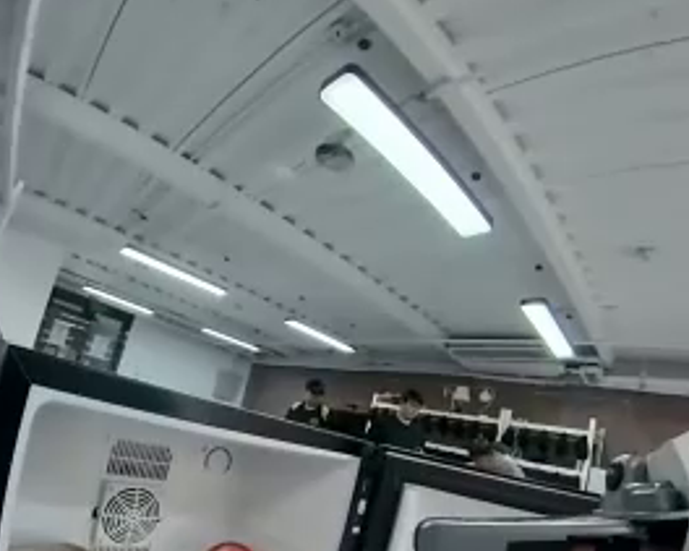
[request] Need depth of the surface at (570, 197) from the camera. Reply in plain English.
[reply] In camera coordinates, the surface at (570, 197) has a depth of 2.31m.
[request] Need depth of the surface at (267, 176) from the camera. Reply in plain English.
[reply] In camera coordinates, the surface at (267, 176) has a depth of 2.88m.
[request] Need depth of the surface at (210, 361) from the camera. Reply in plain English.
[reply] In camera coordinates, the surface at (210, 361) has a depth of 4.50m.
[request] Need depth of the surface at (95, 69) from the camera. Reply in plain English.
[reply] In camera coordinates, the surface at (95, 69) has a depth of 2.07m.
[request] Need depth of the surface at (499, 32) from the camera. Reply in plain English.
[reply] In camera coordinates, the surface at (499, 32) has a depth of 1.56m.
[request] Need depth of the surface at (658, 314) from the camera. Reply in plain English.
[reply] In camera coordinates, the surface at (658, 314) has a depth of 3.09m.
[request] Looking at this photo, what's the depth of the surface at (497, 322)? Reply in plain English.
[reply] The camera is separated from the surface at (497, 322) by 4.26m.
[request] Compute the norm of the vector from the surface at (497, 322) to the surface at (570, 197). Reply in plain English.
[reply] The straight-line distance between the surface at (497, 322) and the surface at (570, 197) is 2.21m.
